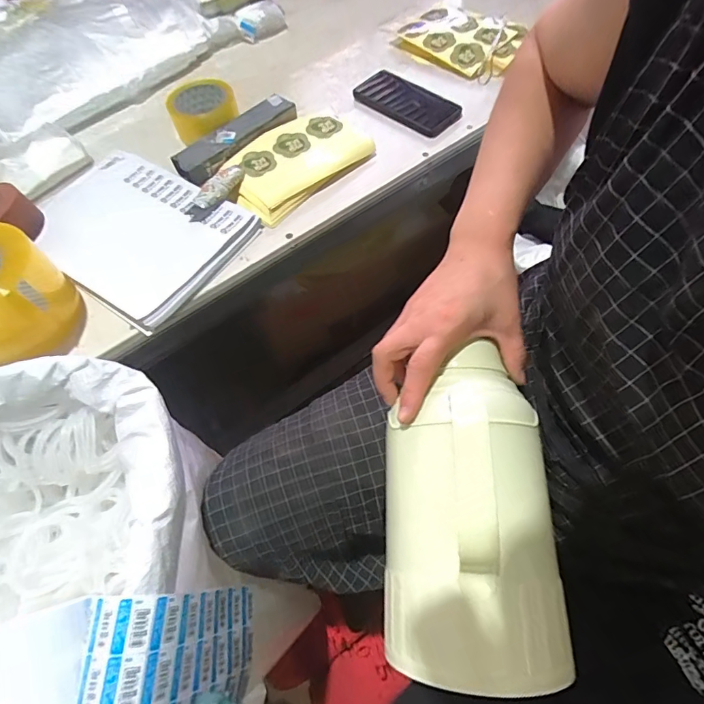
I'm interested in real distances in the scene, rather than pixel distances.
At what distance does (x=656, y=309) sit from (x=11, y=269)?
1.974ft

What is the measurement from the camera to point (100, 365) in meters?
0.43

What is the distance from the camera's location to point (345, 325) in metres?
1.05

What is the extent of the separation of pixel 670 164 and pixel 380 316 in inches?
34.11

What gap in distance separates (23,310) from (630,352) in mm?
576

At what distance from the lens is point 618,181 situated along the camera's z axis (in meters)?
0.25

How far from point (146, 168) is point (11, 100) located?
32.1 centimetres

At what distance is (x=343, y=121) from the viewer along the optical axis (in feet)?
2.17

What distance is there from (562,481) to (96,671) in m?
0.39

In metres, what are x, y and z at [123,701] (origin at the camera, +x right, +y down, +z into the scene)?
(-0.159, 0.243, 0.302)

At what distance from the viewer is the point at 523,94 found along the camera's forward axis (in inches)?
15.14

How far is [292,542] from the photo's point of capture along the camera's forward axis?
1.399 ft

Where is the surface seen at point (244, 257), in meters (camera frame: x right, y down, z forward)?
(-0.138, -0.122, 0.561)

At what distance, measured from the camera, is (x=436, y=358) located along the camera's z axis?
0.34 m

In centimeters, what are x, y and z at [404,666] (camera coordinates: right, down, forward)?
(3.6, 21.8, 30.0)

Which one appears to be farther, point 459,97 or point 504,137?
point 459,97

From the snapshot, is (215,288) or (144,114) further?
(144,114)

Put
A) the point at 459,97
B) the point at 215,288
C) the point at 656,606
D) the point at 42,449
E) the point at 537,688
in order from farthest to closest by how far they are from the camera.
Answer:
the point at 459,97 → the point at 215,288 → the point at 42,449 → the point at 656,606 → the point at 537,688

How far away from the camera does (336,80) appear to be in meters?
0.73

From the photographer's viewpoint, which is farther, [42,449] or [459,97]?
[459,97]

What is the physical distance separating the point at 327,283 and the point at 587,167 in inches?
27.17

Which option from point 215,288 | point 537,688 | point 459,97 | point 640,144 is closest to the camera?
point 640,144

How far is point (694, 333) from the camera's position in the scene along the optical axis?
23.2 cm
